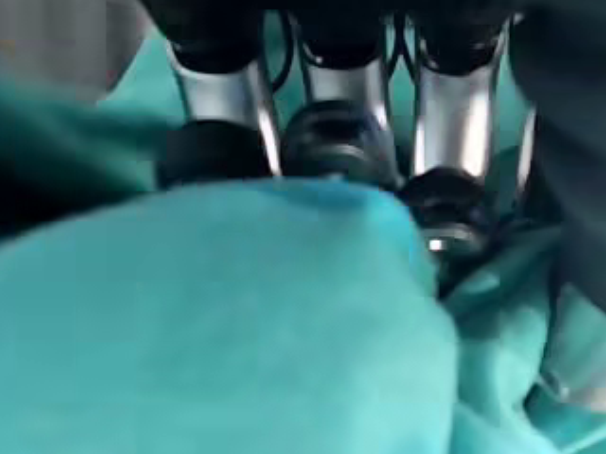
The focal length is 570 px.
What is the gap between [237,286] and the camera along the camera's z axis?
6.7 centimetres

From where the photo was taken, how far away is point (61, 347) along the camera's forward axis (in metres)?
0.06

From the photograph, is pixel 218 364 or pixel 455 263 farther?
pixel 455 263

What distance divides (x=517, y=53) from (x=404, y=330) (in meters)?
0.04

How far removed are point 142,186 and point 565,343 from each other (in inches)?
3.15

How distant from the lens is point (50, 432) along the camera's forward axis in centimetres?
5.8

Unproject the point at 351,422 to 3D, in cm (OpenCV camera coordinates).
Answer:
(0.5, 2.1, 6.0)

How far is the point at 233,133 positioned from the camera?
0.11 meters

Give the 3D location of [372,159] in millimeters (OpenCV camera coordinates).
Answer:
(14, -14, 118)

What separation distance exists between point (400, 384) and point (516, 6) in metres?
0.06

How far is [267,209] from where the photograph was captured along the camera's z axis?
0.241 feet

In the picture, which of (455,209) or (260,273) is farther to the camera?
(455,209)

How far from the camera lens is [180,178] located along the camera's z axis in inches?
4.04

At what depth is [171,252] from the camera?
6.9 cm

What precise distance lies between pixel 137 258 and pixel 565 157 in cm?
5.3

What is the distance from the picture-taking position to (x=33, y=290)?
66mm

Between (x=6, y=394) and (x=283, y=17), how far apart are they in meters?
0.09

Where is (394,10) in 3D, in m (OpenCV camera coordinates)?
(0.014, -0.032, 0.088)

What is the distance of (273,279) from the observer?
0.07 metres

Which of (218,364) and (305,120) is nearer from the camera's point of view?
(218,364)

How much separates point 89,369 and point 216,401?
0.51 inches
